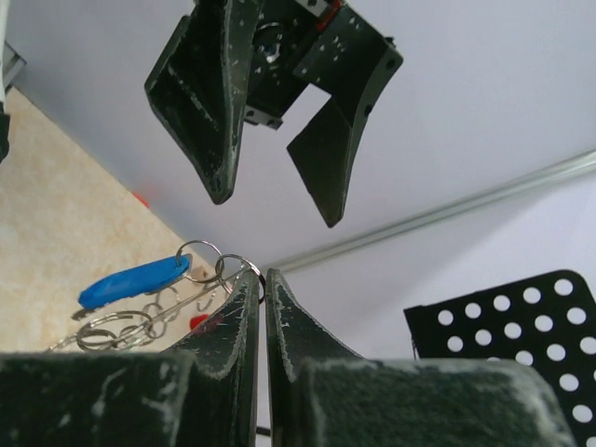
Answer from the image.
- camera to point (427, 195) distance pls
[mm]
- approximately 963 mm
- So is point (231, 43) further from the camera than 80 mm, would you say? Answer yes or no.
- yes
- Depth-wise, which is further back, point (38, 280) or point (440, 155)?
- point (440, 155)
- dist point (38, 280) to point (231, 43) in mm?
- approximately 511 mm
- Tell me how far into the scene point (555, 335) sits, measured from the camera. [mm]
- approximately 606 mm
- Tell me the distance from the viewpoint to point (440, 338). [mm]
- approximately 661 mm
